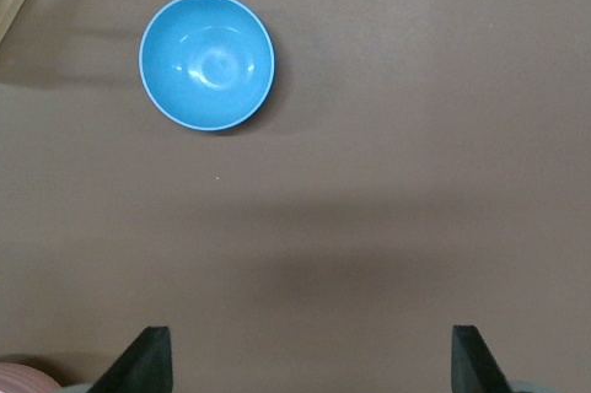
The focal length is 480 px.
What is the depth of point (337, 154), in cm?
53.3
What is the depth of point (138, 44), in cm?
51.9
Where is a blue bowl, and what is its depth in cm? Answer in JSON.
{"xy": [207, 49], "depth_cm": 50.6}
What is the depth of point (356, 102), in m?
0.526
